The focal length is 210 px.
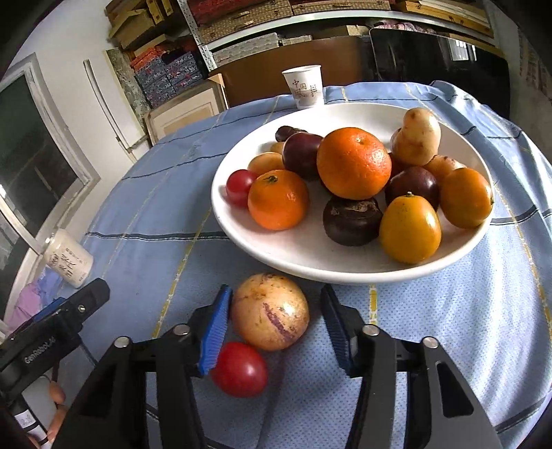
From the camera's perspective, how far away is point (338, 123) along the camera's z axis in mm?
242

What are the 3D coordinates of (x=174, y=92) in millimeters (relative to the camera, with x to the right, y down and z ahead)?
(-716, -993, 1107)

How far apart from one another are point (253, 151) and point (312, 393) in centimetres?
22.9

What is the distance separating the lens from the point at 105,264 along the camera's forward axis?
0.228m

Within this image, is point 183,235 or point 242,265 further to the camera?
point 183,235

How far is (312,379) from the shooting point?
0.098 metres

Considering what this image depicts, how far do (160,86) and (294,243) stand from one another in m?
1.636

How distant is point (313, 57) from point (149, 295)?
1224 millimetres

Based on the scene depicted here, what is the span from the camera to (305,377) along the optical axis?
3.90 inches

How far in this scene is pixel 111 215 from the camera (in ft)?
1.046

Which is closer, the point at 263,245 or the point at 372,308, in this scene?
the point at 372,308

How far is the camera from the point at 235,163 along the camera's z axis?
0.208 metres

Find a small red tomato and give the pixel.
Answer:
(239, 370)

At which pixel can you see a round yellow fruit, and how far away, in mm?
[270, 313], 97 mm

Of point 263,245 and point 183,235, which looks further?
point 183,235

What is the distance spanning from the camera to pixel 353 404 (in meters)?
0.081

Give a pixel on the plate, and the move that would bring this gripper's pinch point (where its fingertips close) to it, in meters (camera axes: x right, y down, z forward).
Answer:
(311, 255), offset (0.021, -0.024, 0.008)

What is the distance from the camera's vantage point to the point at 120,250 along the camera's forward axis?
23.4 centimetres

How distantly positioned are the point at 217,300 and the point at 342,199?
0.095 m

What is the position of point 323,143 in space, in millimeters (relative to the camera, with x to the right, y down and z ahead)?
(28, -56, 119)
